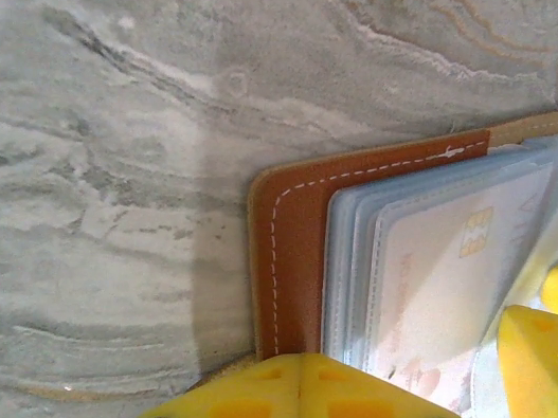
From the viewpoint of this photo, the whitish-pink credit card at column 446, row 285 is 97 millimeters away.
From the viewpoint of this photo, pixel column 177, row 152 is 64 millimeters away.
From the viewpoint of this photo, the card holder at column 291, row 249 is 79 millimeters away.
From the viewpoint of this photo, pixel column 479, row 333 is 116 millimeters away.
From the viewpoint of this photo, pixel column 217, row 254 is 75 millimeters away.
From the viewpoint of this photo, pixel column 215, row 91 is 63 millimeters away.
